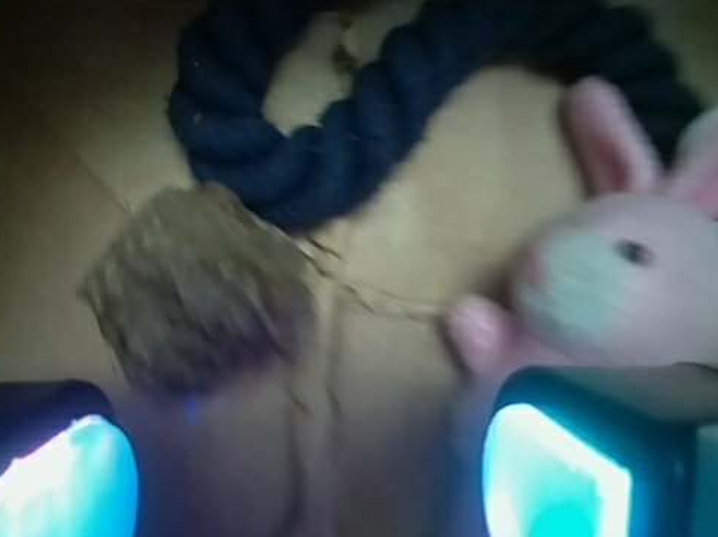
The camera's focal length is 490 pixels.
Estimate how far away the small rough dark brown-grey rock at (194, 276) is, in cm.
7.6
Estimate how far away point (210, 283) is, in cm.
7.1
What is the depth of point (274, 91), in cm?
10.1
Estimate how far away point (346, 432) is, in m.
0.096
